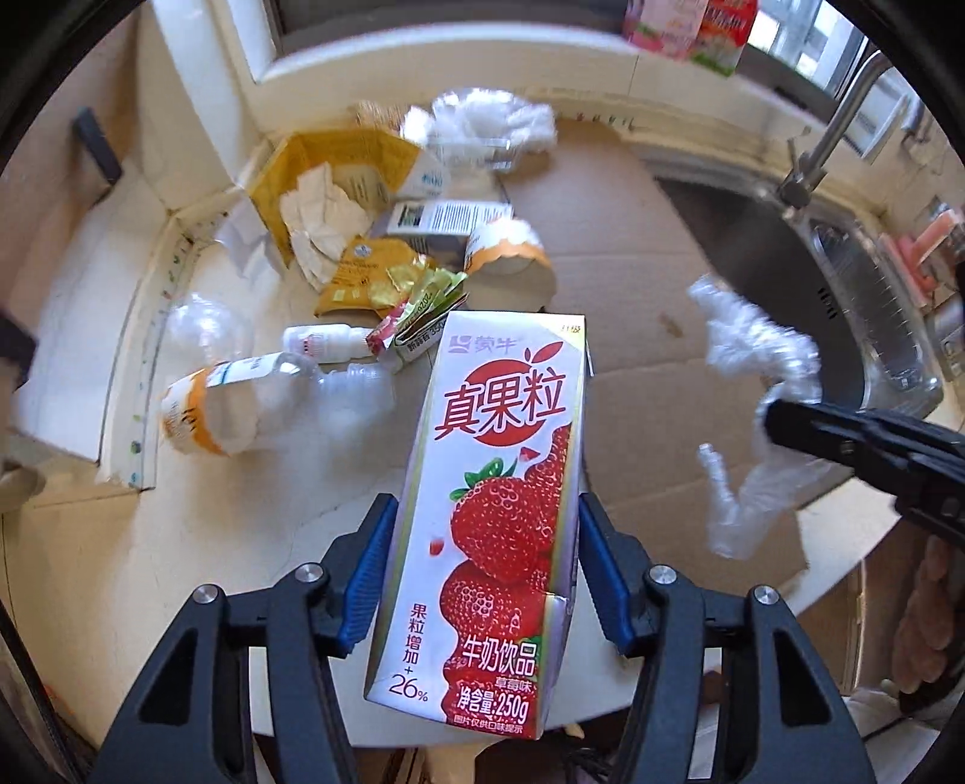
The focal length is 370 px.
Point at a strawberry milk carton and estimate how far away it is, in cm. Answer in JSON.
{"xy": [480, 575], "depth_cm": 8.7}
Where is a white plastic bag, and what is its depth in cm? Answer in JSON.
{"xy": [775, 355], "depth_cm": 9.4}
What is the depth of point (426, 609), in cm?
8.4
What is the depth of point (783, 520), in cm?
17.7
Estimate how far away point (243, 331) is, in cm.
21.0
